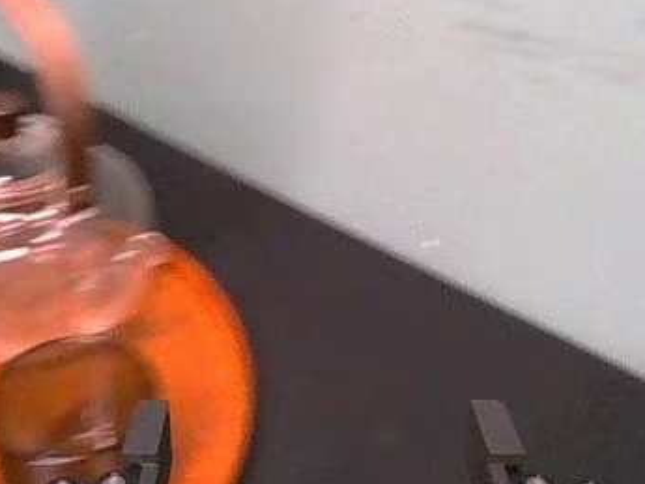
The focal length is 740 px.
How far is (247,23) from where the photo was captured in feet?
1.649

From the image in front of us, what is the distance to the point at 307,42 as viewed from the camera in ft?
1.558

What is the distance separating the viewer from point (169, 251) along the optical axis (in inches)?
17.79

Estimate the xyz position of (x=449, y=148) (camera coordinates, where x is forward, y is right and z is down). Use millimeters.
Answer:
(439, 75, -56)

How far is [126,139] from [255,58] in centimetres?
15.3

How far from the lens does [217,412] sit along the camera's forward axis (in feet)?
1.185

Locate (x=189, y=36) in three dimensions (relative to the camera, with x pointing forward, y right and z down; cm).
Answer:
(54.5, -10.0, -15.6)

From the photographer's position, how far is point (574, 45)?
1.204 feet

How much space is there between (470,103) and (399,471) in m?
0.204

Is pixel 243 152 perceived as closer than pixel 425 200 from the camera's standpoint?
No

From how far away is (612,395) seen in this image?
15.70 inches

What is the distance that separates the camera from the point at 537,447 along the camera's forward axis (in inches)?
14.36

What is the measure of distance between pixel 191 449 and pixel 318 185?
23.1cm

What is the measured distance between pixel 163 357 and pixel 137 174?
0.208 meters

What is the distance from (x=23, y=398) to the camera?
11.88 inches

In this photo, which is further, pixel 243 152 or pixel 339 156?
pixel 243 152

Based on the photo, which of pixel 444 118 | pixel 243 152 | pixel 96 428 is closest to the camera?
pixel 96 428

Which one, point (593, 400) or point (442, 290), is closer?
point (593, 400)

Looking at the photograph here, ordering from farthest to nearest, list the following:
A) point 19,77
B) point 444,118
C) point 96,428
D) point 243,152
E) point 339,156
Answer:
point 19,77 > point 243,152 > point 339,156 > point 444,118 > point 96,428

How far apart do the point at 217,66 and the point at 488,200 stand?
9.01 inches

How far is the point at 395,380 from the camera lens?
39.6 centimetres

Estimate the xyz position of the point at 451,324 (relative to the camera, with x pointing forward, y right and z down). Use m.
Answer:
(0.437, 0.075, 0.048)

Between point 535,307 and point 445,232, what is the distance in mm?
70
